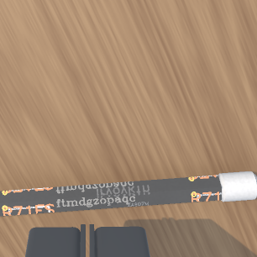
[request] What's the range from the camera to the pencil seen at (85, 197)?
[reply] 13.9 centimeters.
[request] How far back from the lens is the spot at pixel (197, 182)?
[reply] 14.3 centimeters.
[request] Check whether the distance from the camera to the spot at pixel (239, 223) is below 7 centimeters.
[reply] No.
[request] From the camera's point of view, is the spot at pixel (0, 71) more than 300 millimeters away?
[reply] No.
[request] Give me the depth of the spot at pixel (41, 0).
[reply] 12.7 centimeters.
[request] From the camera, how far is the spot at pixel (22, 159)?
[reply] 14.2 centimeters.
